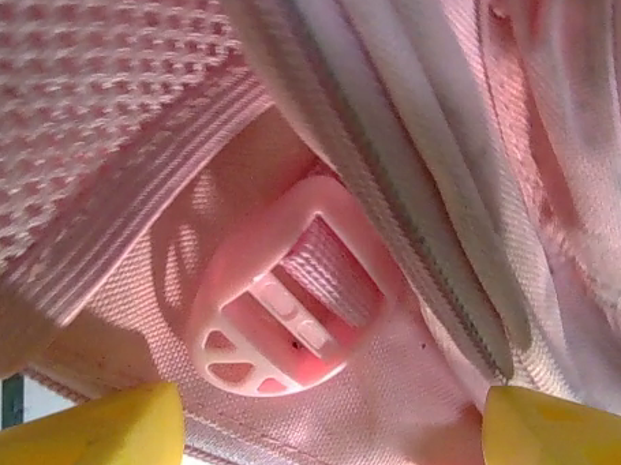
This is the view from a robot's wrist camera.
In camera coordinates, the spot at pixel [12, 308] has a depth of 6.7 centimetres.
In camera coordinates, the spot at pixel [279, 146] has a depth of 8.3 centimetres.
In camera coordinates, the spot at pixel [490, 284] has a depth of 8.1 centimetres.
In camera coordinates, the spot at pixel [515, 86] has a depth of 8.7 centimetres.
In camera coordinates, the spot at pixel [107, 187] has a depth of 7.0 centimetres.
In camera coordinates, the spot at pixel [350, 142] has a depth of 6.7 centimetres.
